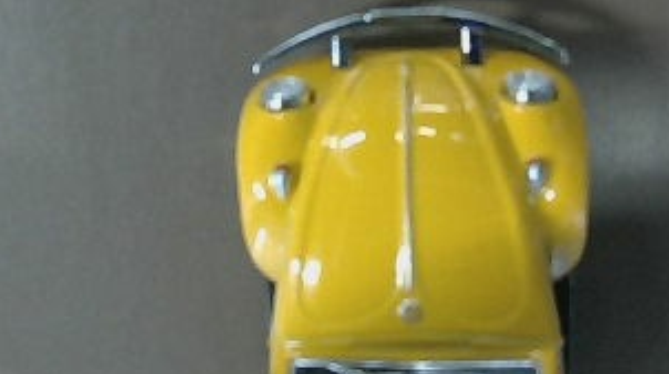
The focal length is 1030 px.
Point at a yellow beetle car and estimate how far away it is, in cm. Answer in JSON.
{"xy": [410, 138], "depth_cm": 13.1}
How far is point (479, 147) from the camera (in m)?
0.130
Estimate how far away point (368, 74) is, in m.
0.135
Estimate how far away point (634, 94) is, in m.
0.156
